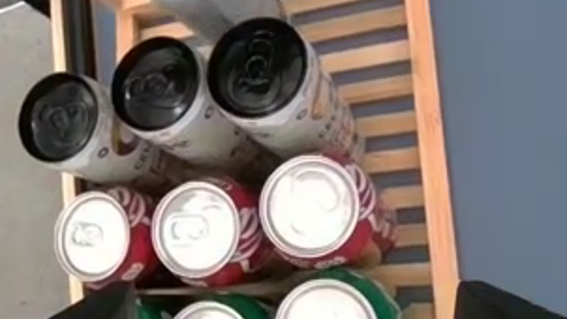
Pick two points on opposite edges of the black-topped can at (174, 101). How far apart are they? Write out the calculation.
Physical size ≈ 10.8 cm
Endpoints: (127, 54), (253, 180)
Size in the image = √((253 − 127)² + (180 − 54)²) = 178 px
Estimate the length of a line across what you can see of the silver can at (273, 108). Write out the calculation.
Physical size ≈ 5.2 cm
Endpoints: (244, 127), (327, 75)
Size in the image = √((327 − 244)² + (127 − 75)²) = 98 px
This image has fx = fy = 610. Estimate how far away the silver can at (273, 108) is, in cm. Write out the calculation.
Depth = focal length × physical size / size in the image = 610 × 5.2 / 98 = 32.4 cm
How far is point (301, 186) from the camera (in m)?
0.321
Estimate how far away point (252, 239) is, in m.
0.337
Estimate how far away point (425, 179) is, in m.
0.405
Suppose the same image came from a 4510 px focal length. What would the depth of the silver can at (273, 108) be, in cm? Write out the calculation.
Depth = focal length × physical size / size in the image = 4510 × 5.2 / 98 = 239.3 cm
